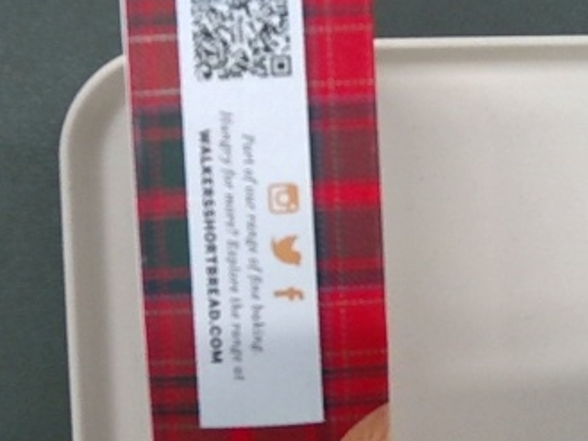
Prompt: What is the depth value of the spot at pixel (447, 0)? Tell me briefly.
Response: It's 23.1 centimetres away.

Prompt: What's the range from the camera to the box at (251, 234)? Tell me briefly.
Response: Approximately 10.3 centimetres.

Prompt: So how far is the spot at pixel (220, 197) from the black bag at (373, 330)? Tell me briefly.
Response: I can't find the black bag in this picture.

